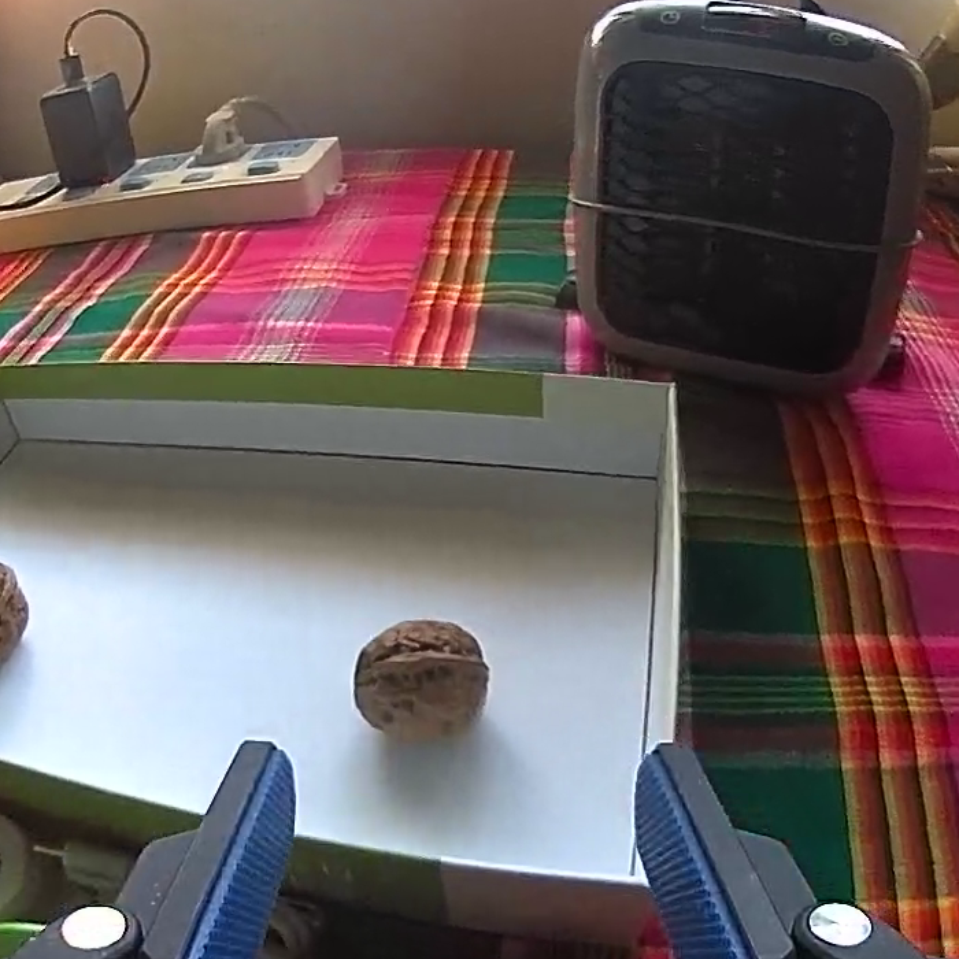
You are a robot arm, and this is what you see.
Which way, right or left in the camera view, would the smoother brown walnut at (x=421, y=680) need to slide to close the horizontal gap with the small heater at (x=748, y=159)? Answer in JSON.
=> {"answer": "right"}
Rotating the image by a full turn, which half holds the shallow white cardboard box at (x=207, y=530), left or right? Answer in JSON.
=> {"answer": "left"}
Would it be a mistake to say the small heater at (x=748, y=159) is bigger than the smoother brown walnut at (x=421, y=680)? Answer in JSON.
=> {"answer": "no"}
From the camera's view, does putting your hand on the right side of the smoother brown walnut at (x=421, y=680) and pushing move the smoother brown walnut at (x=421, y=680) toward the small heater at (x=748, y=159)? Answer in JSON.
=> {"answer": "no"}
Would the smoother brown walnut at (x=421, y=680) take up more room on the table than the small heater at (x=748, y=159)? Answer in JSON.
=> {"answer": "no"}
